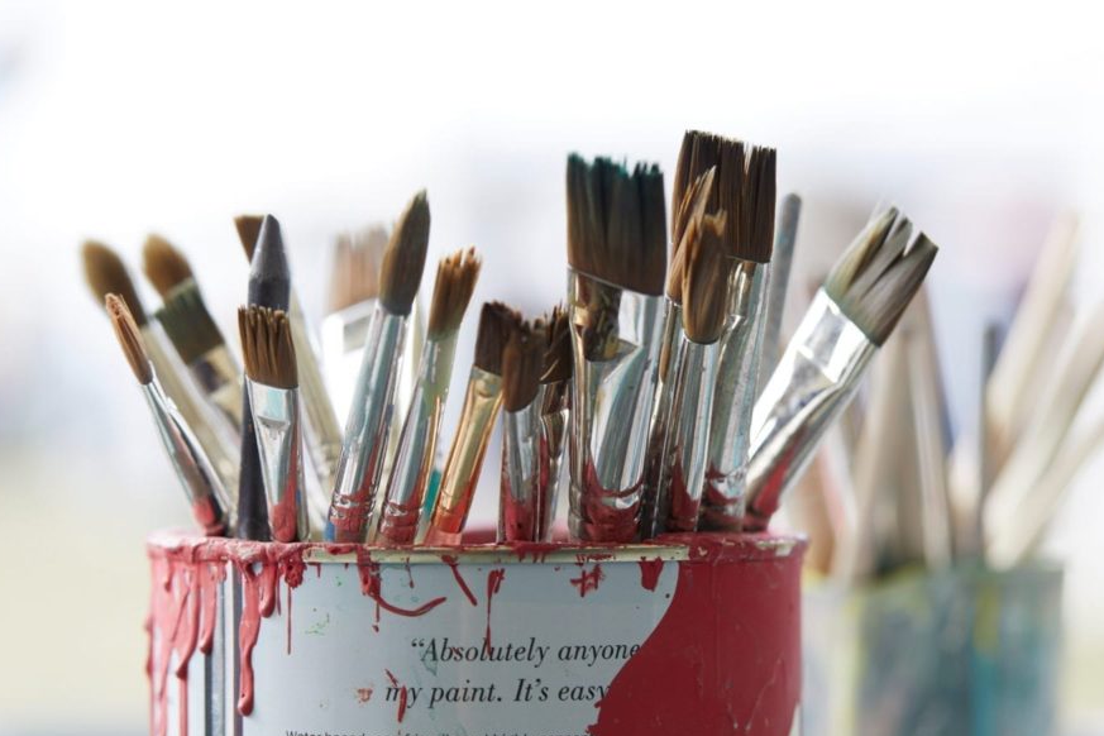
what is distance of the flat brush at (x=741, y=330) to the camera
Measure in millimetres.
=> Roughly 353mm.
How far from the brush bristles at (x=617, y=223) is the spot at (x=644, y=239) (millimetres)?
=> Roughly 5mm.
Estimate the distance between the camera and the spot at (x=644, y=239). Measure in millimetres.
=> Roughly 337mm.
Does the brush bristles at (x=617, y=223) lie beyond 560mm of the camera?
=> No.
how far away is the spot at (x=338, y=730) from the camera in this shot
Measure in millimetres.
=> Roughly 335mm.
